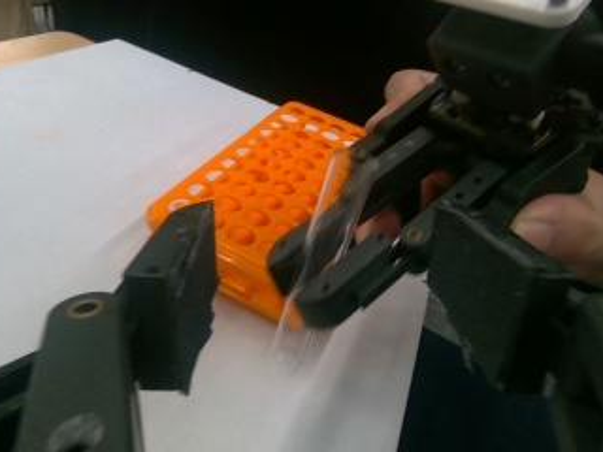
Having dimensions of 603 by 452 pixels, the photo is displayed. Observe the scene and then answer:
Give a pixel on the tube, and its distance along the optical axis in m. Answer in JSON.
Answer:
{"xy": [325, 236], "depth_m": 0.145}

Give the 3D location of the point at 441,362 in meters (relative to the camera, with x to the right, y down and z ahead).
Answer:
(0.101, 0.099, 0.299)

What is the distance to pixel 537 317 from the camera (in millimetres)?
72

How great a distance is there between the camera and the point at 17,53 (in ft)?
1.618

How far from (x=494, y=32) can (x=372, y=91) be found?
0.940 meters

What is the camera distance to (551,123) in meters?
0.158

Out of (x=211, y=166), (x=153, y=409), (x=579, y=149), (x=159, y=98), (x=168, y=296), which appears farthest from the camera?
(x=159, y=98)

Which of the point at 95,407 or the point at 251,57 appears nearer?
the point at 95,407

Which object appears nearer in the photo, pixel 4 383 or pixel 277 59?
pixel 4 383

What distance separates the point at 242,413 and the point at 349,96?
0.964 meters

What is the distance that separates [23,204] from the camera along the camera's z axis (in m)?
0.288

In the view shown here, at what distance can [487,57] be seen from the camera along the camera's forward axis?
0.458 feet

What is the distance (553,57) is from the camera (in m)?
0.133

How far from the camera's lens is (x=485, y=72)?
146mm

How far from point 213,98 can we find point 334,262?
16.09 inches

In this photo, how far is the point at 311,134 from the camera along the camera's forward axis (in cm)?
38.2

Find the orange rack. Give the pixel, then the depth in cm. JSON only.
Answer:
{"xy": [260, 179], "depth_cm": 31.6}

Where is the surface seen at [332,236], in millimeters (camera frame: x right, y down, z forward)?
(11, 4, 146)

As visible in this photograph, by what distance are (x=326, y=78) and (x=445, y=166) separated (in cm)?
95.6
